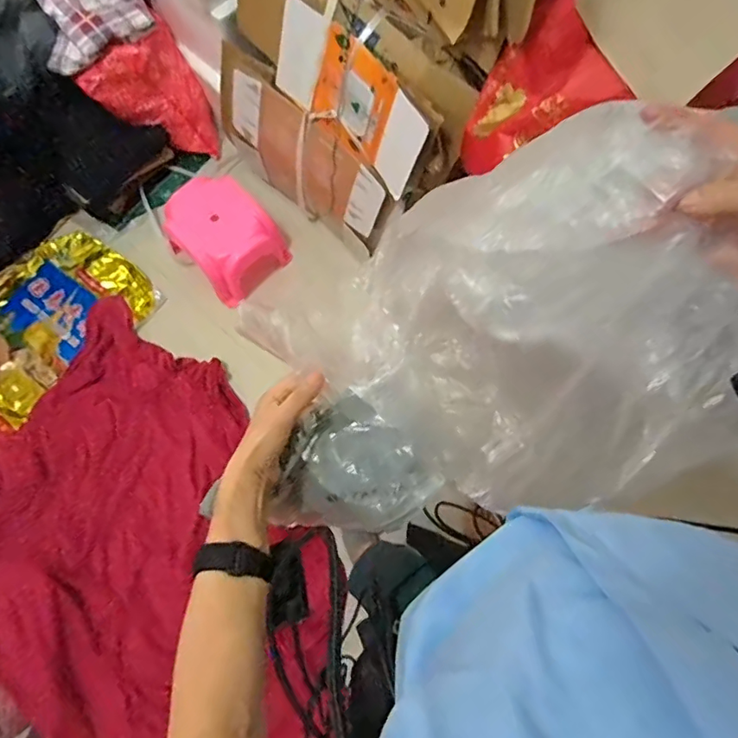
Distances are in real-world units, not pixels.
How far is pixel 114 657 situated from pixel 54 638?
143mm

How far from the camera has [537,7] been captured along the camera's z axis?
74.2 centimetres

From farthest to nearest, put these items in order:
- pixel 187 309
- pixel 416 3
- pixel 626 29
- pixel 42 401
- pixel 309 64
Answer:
1. pixel 187 309
2. pixel 42 401
3. pixel 309 64
4. pixel 416 3
5. pixel 626 29

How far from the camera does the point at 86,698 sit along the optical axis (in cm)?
118.4

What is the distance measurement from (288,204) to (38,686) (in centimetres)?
135.5

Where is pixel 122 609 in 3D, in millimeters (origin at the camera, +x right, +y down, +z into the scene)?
(-599, 582, 1235)

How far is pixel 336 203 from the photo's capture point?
4.158 feet

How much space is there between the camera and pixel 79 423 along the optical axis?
130.4cm

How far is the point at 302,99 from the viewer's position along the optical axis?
109.2 centimetres

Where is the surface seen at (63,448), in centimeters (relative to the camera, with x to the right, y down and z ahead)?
(-78.2, 20.3, 128.5)

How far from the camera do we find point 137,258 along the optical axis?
1482 mm

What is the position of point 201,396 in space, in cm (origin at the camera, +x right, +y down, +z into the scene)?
(-44.2, 7.1, 133.0)

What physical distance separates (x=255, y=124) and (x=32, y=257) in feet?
2.40

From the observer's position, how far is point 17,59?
3.895 ft

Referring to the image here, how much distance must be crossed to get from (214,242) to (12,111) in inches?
22.71

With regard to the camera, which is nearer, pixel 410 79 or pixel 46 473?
pixel 410 79

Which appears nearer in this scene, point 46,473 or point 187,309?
point 46,473

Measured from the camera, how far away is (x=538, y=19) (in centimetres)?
75.3

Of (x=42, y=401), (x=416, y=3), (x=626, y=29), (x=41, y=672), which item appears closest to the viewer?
(x=626, y=29)

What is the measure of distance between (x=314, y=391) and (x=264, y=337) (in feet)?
0.28

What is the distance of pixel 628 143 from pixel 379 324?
0.817ft

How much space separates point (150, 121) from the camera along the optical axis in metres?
1.37

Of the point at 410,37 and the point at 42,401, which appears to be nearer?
the point at 410,37
